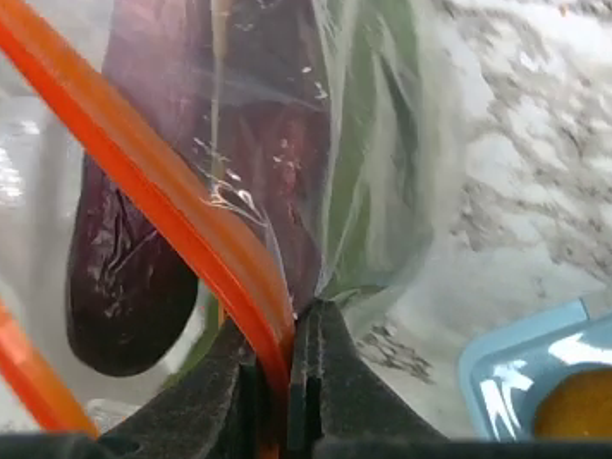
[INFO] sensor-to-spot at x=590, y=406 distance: 0.34m.
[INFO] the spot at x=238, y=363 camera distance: 0.10m.
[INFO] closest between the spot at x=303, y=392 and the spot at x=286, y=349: The spot at x=303, y=392.
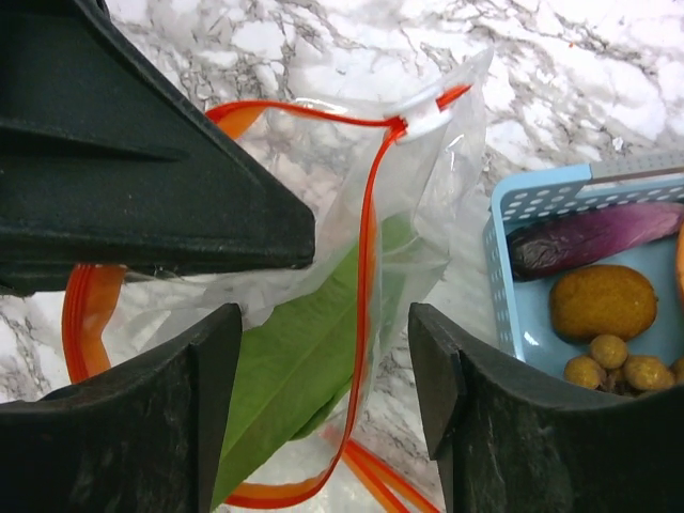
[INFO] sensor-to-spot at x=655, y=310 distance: 0.29m.
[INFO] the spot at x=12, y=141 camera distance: 0.08m.
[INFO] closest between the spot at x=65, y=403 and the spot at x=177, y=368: The spot at x=65, y=403.
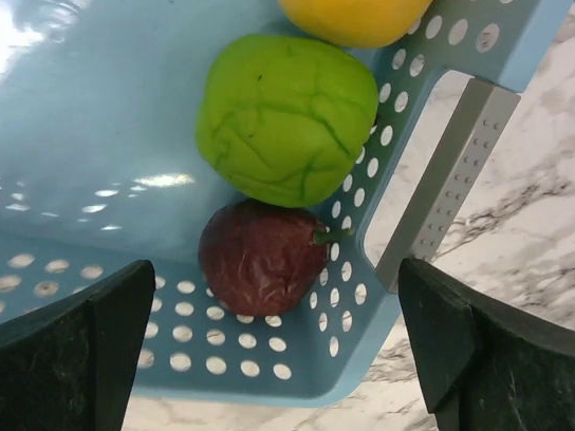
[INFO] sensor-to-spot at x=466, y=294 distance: 0.10m.
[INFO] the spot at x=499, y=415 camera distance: 0.08m.
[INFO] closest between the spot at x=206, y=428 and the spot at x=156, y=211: The spot at x=156, y=211.
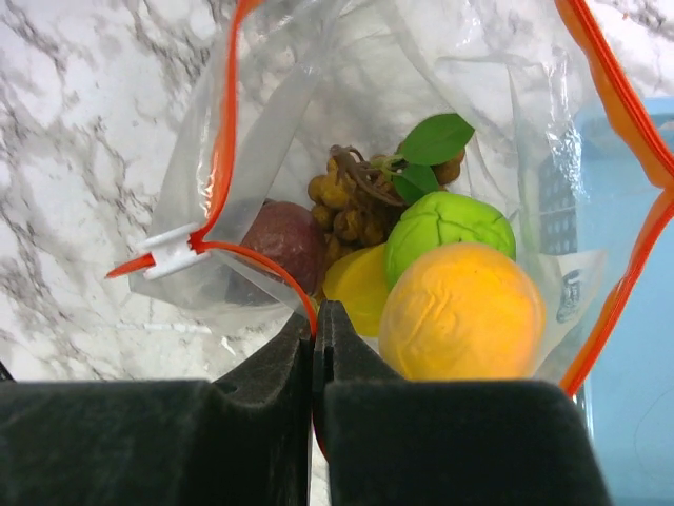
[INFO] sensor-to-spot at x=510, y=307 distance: 0.16m.
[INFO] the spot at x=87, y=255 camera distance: 0.38m.
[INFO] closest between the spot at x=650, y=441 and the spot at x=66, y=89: The spot at x=650, y=441.
